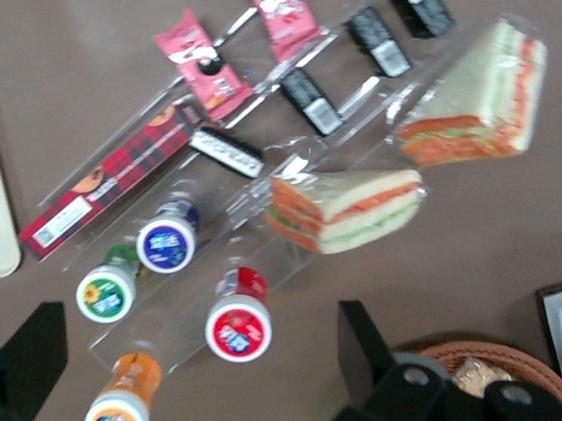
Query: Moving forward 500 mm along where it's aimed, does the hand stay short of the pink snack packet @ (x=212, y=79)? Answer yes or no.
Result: No.
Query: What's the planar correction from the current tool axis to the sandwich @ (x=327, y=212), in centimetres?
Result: Aligning the claw with the sandwich @ (x=327, y=212) in the gripper's frame takes 7.8 cm right and 2.1 cm down.
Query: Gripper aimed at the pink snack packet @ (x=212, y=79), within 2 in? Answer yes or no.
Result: No.
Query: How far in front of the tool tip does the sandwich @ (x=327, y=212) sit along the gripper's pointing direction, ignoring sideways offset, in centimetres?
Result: It's 19.1 cm.
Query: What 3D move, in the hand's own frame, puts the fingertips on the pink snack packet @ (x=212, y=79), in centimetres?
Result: It's 1.8 cm left, 8.0 cm up and 38.6 cm forward in the gripper's frame.
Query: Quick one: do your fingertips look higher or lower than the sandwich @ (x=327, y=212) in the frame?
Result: The fingertips are lower in the frame.
